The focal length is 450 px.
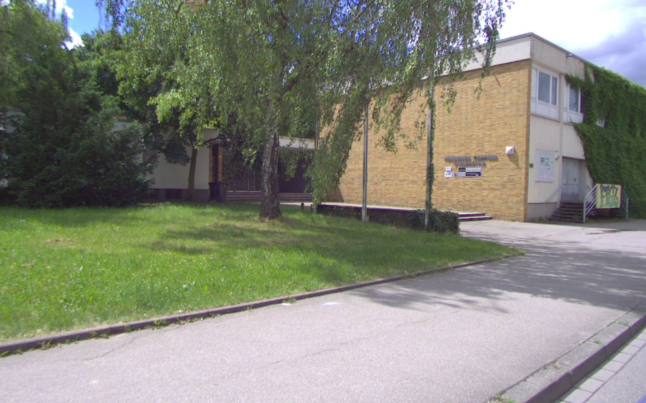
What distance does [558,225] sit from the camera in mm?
19070

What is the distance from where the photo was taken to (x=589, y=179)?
1043 inches

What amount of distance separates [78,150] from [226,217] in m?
5.82

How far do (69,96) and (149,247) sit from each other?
34.1 ft

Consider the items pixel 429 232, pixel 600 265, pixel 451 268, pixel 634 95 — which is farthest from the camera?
pixel 634 95

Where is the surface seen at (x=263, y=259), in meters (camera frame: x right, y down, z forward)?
(-0.95, 0.89, 7.11)

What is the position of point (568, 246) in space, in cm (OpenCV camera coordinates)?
(613, 110, 1201)

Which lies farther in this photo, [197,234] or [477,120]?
[477,120]

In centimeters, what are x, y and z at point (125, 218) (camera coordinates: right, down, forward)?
(-561, 46, 1228)

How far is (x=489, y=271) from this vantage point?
7.97 metres

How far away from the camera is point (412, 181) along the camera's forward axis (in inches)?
1013

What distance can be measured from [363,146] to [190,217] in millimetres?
16475

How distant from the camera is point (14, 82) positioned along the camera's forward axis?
51.8 ft

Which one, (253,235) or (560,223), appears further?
(560,223)

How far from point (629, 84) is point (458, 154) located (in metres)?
13.8

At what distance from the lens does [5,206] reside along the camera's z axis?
14.2 meters

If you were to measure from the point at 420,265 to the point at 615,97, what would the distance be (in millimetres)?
26676

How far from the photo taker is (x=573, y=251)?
11.1 m

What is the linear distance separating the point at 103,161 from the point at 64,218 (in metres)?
5.92

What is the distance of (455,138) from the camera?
23.8m

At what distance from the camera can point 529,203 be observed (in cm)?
2142

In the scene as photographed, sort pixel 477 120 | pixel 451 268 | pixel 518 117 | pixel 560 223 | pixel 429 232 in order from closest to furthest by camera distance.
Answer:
1. pixel 451 268
2. pixel 429 232
3. pixel 560 223
4. pixel 518 117
5. pixel 477 120

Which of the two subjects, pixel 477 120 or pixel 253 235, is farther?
pixel 477 120
